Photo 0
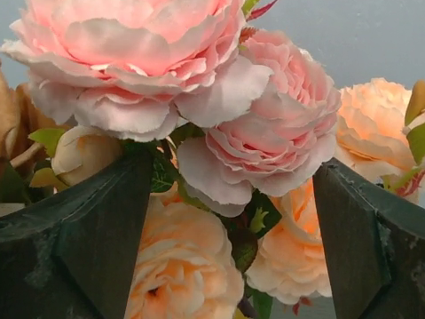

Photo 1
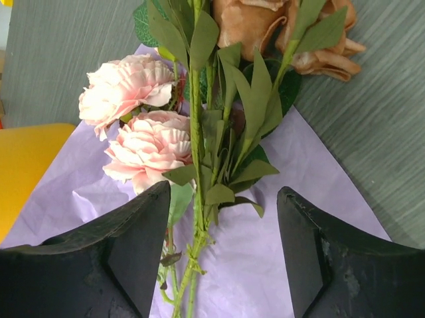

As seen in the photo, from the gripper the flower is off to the left.
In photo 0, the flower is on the left.
